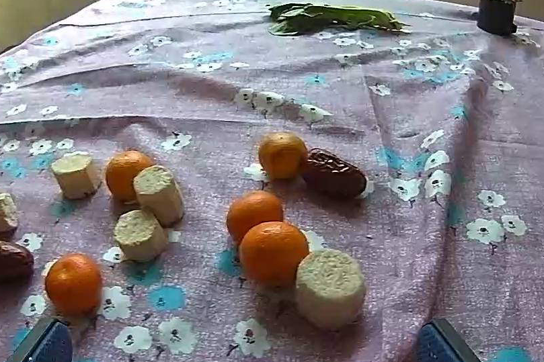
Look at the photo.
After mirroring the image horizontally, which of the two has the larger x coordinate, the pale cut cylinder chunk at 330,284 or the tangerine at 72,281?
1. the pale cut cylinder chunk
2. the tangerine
2.
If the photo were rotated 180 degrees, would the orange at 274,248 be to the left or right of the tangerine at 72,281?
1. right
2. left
2.
